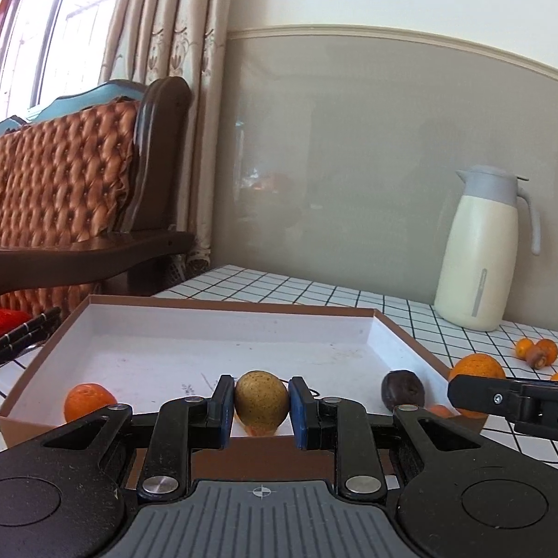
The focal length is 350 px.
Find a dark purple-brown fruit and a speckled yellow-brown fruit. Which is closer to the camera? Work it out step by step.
Dark purple-brown fruit: pixel (402, 390), depth ≈ 26.6 cm
Speckled yellow-brown fruit: pixel (261, 399), depth ≈ 13.2 cm
Depths: 13.2 < 26.6
Closer: speckled yellow-brown fruit
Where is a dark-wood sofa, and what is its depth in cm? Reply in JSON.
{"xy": [31, 185], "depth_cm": 67.2}
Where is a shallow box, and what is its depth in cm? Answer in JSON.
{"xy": [188, 306], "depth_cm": 36.4}
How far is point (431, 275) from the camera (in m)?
0.633
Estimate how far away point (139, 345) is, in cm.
34.4
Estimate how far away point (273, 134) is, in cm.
67.5
